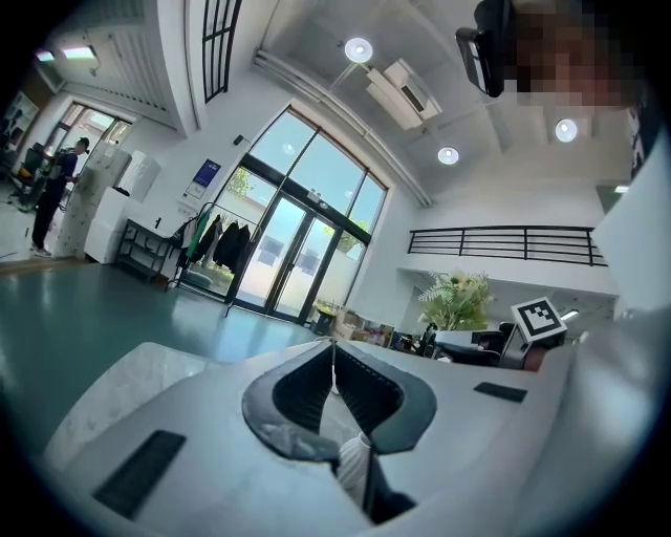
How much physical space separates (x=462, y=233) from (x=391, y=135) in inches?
139.20

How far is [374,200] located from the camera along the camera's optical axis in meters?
4.376

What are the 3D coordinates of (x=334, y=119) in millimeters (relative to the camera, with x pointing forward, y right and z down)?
(3015, 46, -3516)

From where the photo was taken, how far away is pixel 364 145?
3.540 meters

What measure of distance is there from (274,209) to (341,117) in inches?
109.57

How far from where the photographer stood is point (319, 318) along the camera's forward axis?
3.362m

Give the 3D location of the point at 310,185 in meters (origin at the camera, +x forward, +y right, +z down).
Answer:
(3.323, -0.498, -1.795)

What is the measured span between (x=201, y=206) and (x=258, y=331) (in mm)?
2203

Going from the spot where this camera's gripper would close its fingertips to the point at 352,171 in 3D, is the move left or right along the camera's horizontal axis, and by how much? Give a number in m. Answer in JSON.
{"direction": "right", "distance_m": 0.524}

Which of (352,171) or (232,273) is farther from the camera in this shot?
(352,171)

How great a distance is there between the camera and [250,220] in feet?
8.370

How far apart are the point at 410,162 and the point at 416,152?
0.378 meters

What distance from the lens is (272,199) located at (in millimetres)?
2893

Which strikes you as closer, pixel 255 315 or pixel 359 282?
pixel 255 315

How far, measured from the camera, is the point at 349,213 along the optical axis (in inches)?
152.87

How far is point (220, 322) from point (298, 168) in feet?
10.788

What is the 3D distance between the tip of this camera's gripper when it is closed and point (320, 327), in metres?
3.550

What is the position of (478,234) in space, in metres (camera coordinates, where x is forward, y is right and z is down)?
(3.057, 3.581, -0.751)

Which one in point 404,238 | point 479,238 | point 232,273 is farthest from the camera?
point 404,238

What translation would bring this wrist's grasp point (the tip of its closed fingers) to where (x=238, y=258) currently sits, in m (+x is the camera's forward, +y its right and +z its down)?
(2.100, -1.450, -0.150)

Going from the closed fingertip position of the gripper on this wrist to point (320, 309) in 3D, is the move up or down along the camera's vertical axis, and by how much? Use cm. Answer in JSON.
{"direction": "down", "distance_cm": 96.1}

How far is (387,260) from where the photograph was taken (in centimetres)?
436.5

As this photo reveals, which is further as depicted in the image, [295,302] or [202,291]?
[295,302]

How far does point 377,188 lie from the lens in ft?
14.510

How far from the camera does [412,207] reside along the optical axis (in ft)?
15.672

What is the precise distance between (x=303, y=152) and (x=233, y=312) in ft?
11.819

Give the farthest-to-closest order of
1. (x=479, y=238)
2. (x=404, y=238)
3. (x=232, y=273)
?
(x=404, y=238), (x=479, y=238), (x=232, y=273)
